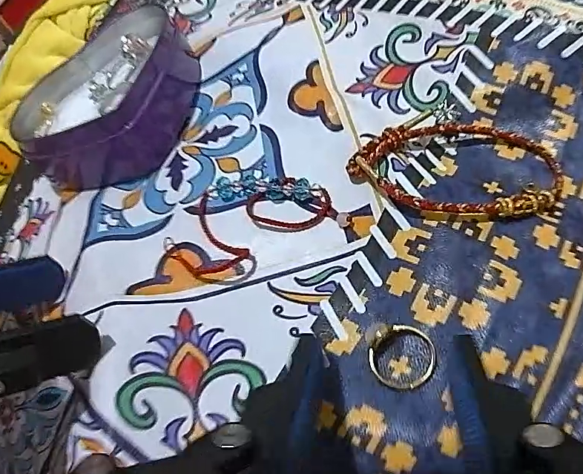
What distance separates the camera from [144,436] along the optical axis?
124 mm

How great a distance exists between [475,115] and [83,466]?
6.41 inches

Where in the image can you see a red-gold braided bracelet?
[461,173]

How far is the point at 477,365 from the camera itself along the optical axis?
0.098 meters

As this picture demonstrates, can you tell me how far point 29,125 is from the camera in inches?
8.00

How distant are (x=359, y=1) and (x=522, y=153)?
0.107m

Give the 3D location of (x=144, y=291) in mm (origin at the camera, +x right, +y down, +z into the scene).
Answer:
(-52, 19, 155)

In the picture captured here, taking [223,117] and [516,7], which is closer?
[516,7]

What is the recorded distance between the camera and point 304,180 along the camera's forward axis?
0.163m

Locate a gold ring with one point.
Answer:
(402,355)

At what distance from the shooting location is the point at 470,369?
0.097 m

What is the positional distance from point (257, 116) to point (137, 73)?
5.3cm

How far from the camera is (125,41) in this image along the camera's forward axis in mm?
210

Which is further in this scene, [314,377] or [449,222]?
[449,222]

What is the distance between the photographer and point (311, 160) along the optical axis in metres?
0.167

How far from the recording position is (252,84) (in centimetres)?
19.6

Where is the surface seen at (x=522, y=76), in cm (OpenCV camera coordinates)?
(8.5, -6.1, 14.9)

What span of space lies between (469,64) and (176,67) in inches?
4.96

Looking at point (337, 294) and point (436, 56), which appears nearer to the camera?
point (337, 294)
